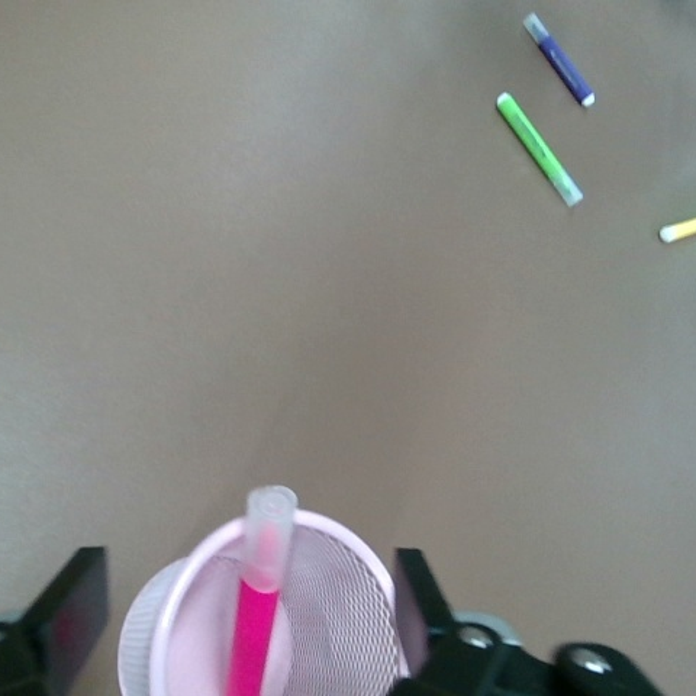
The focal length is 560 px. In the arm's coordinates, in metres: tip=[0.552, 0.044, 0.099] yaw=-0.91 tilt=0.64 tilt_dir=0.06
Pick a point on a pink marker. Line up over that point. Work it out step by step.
Pink marker: at (254, 624)
Spot straight below the gripper: (196, 578)
Error right in the image: about 0.015 m
Error up in the image: about -0.015 m
Image right, in the arm's axes = (cos(yaw), sin(yaw)) = (cos(-0.91), sin(-0.91)) = (0.614, -0.790)
Image up, in the arm's axes = (-sin(yaw), cos(yaw)) = (0.790, 0.614)
Move = error right * image right + error up * image up = 0.015 * (0.614, -0.790) + (-0.015) * (0.790, 0.614) = (-0.003, -0.021) m
Target = tip + move = (0.552, 0.044) + (-0.003, -0.021) = (0.549, 0.023) m
Distance to move = sqrt((-0.003)^2 + (-0.021)^2) = 0.021 m
Already lined up (within 0.02 m)? 0.021 >= 0.02, so no
